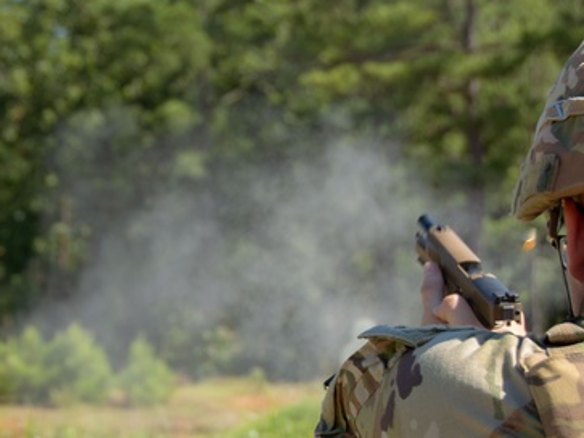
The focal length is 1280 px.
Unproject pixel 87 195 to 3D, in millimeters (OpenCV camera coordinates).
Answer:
(-4682, -537, 29002)

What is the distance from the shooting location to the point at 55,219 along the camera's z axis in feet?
97.6

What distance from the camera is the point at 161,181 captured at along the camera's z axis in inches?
1110

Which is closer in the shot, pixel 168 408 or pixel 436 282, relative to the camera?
pixel 436 282

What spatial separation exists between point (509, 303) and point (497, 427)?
68cm

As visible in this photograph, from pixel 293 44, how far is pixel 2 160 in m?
8.94

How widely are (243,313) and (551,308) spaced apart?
708cm

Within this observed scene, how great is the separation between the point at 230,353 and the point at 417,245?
23.9m

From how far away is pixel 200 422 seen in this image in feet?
54.4

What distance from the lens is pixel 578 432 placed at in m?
1.58

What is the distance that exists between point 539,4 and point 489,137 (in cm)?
377

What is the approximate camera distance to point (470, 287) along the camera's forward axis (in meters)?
2.45

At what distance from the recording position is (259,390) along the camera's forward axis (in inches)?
814

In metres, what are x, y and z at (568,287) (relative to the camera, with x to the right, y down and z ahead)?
(0.43, 0.11, 2.04)

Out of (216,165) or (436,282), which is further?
(216,165)

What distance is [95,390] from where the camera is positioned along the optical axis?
764 inches

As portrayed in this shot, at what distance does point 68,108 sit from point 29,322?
517cm

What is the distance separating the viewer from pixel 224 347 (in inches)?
1057

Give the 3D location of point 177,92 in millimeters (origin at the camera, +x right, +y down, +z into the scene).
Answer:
(-2604, -2867, 28979)

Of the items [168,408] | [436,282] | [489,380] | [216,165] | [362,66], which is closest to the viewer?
[489,380]

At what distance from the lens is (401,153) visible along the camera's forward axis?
25.1m

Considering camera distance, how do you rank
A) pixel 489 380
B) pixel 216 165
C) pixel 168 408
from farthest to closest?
pixel 216 165
pixel 168 408
pixel 489 380

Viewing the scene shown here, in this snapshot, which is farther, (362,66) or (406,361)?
(362,66)
